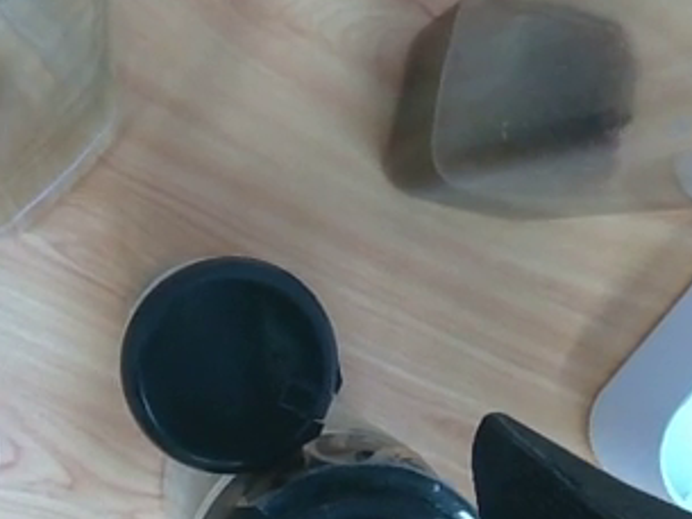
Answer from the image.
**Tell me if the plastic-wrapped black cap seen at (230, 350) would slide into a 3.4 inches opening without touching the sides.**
Yes

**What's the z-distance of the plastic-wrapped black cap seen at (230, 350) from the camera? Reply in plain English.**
Seen from the camera, the plastic-wrapped black cap seen at (230, 350) lies at a depth of 6.6 inches.

